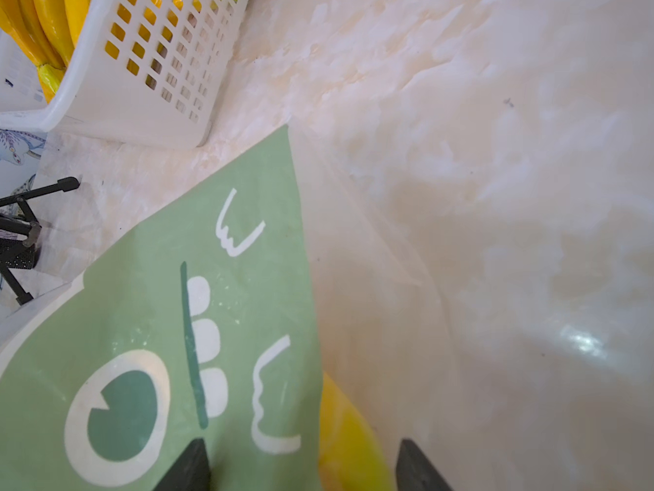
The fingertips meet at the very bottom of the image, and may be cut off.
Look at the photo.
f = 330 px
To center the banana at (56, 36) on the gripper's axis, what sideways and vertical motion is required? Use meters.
Go 0.246m to the left and 0.139m up.
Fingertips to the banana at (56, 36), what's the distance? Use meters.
0.423m away.
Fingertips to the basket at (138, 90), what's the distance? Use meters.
0.224m away.
